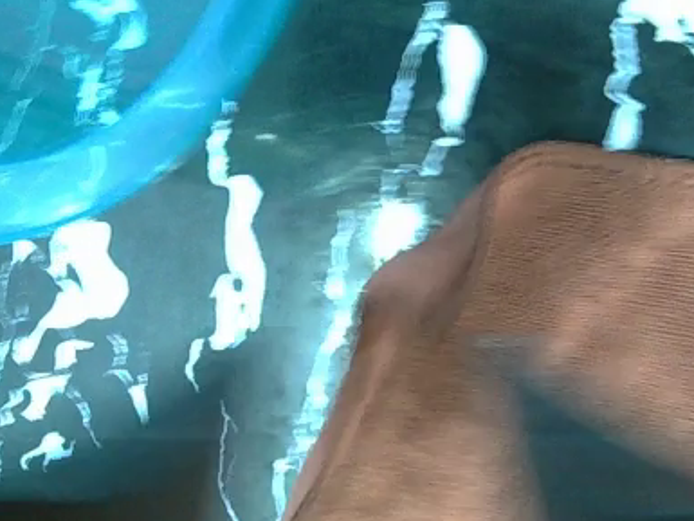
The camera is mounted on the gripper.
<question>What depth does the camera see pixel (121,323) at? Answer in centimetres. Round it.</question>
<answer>Roughly 22 centimetres from the viewpoint.</answer>
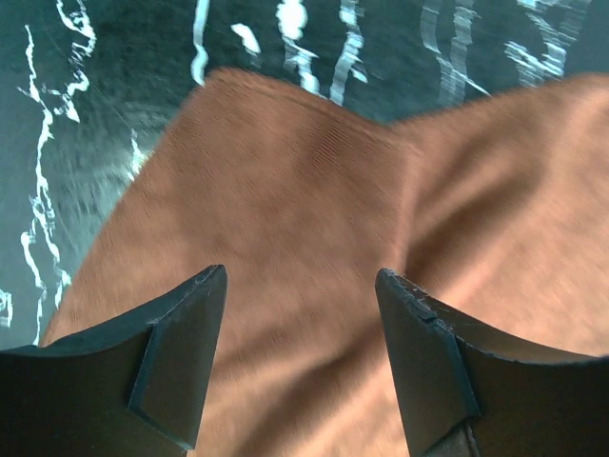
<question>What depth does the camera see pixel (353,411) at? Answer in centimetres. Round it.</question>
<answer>Roughly 20 centimetres from the viewpoint.</answer>
